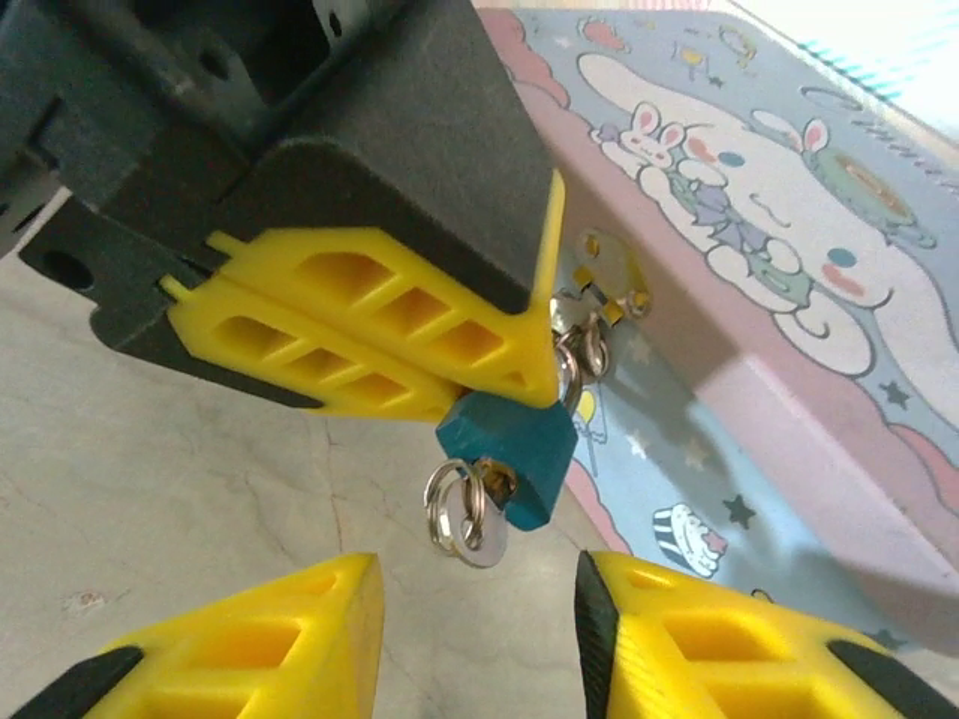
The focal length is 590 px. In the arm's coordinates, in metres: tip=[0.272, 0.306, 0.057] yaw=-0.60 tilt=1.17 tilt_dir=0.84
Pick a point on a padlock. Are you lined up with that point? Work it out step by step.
Padlock: at (511, 451)
Where the gripper would land if it went straight down: (422, 655)
Error right in the image ≈ 0.002 m
Error up in the image ≈ 0.017 m
Image right, in the arm's axes = (cos(yaw), sin(yaw)) = (cos(-0.60), sin(-0.60)) = (0.825, -0.565)
Image up, in the arm's axes = (-sin(yaw), cos(yaw)) = (0.565, 0.825)
Move = error right × image right + error up × image up = 0.002 × (0.825, -0.565) + 0.017 × (0.565, 0.825) = (0.011, 0.013) m
Goal = tip + move = (0.272, 0.306) + (0.011, 0.013) = (0.283, 0.319) m
Length of the move = √(0.011² + 0.013²) = 0.017 m
Lined up (within 0.02 m)? 0.017 < 0.02, so yes
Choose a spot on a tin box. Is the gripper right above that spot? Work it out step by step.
Tin box: at (779, 300)
Where the gripper would land if it went straight down: (422, 655)
Error right in the image ≈ 0.051 m
Error up in the image ≈ 0.048 m
Image right, in the arm's axes = (cos(yaw), sin(yaw)) = (cos(-0.60), sin(-0.60)) = (0.825, -0.565)
Image up, in the arm's axes = (-sin(yaw), cos(yaw)) = (0.565, 0.825)
Move = error right × image right + error up × image up = 0.051 × (0.825, -0.565) + 0.048 × (0.565, 0.825) = (0.069, 0.011) m
Goal = tip + move = (0.272, 0.306) + (0.069, 0.011) = (0.341, 0.317) m
Length of the move = √(0.069² + 0.011²) = 0.070 m
Lined up (within 0.02 m)? 0.070 ≥ 0.02, so no
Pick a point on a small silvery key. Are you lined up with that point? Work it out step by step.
Small silvery key: at (486, 535)
Where the gripper would land if it went straight down: (422, 655)
Error right in the image ≈ -0.001 m
Error up in the image ≈ 0.005 m
Image right, in the arm's axes = (cos(yaw), sin(yaw)) = (cos(-0.60), sin(-0.60)) = (0.825, -0.565)
Image up, in the arm's axes = (-sin(yaw), cos(yaw)) = (0.565, 0.825)
Move = error right × image right + error up × image up = -0.001 × (0.825, -0.565) + 0.005 × (0.565, 0.825) = (0.002, 0.005) m
Goal = tip + move = (0.272, 0.306) + (0.002, 0.005) = (0.274, 0.311) m
Length of the move = √(0.002² + 0.005²) = 0.005 m
Lined up (within 0.02 m)? 0.005 < 0.02, so yes
